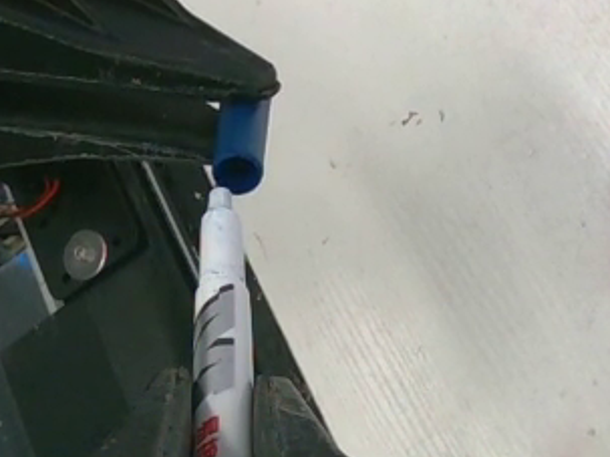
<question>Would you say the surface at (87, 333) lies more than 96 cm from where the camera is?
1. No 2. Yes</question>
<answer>1</answer>
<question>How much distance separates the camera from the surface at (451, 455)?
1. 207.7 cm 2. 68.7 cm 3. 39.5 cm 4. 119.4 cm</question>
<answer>3</answer>
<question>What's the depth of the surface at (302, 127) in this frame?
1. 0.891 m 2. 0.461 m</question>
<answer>2</answer>
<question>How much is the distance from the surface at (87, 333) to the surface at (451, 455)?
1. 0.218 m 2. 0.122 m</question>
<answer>1</answer>
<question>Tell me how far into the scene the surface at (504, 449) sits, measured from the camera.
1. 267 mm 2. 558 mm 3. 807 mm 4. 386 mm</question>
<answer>4</answer>
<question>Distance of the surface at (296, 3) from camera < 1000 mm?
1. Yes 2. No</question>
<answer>1</answer>
